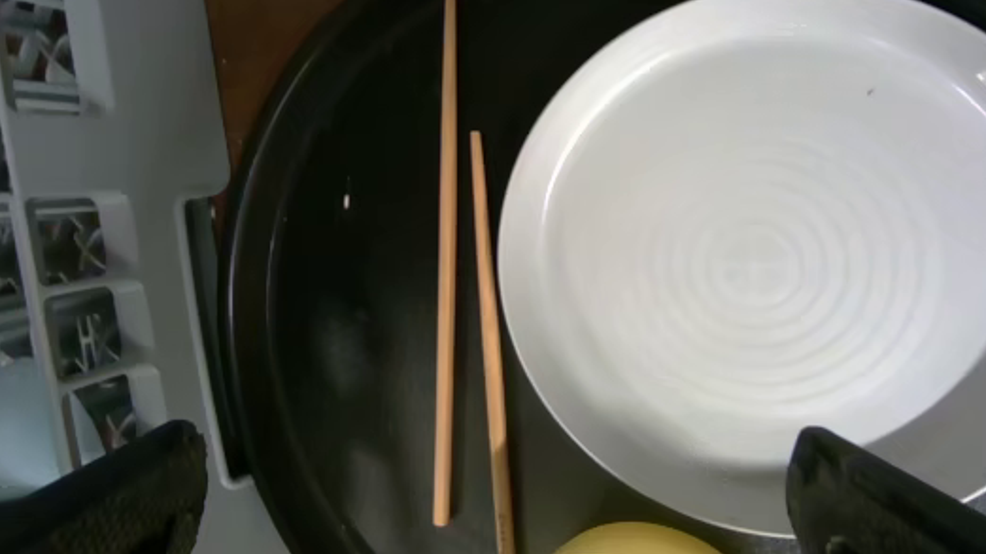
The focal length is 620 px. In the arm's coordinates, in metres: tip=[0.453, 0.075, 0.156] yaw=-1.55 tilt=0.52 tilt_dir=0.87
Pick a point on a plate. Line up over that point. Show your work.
Plate: pixel (803, 224)
Going straight down, the gripper lands at: (653, 285)
Offset right in the picture ≈ 0.052 m
Offset up in the picture ≈ 0.027 m
Picture right, in the arm's axes = (cos(yaw), sin(yaw)) = (cos(-1.55), sin(-1.55)) = (0.021, -1.000)
Picture up, in the arm's axes = (-sin(yaw), cos(yaw)) = (1.000, 0.021)
Move = offset right × picture right + offset up × picture up = 0.052 × (0.021, -1.000) + 0.027 × (1.000, 0.021) = (0.028, -0.051) m
Goal = tip + move = (0.453, 0.075) + (0.028, -0.051) = (0.481, 0.024) m
Length of the move = √(0.028² + (-0.051)²) = 0.058 m
Lined up already (within 0.02 m)? 0.058 ≥ 0.02, so no
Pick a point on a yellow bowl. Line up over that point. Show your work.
Yellow bowl: pixel (626, 545)
Going straight down, the gripper lands at: (653, 285)
Offset right in the picture ≈ -0.002 m
Offset up in the picture ≈ -0.091 m
Picture right, in the arm's axes = (cos(yaw), sin(yaw)) = (cos(-1.55), sin(-1.55)) = (0.021, -1.000)
Picture up, in the arm's axes = (-sin(yaw), cos(yaw)) = (1.000, 0.021)
Move = offset right × picture right + offset up × picture up = -0.002 × (0.021, -1.000) + (-0.091) × (1.000, 0.021) = (-0.091, 0.000) m
Goal = tip + move = (0.453, 0.075) + (-0.091, 0.000) = (0.362, 0.075) m
Length of the move = √((-0.091)² + 0.000²) = 0.091 m
Lined up already (within 0.02 m)? 0.091 ≥ 0.02, so no
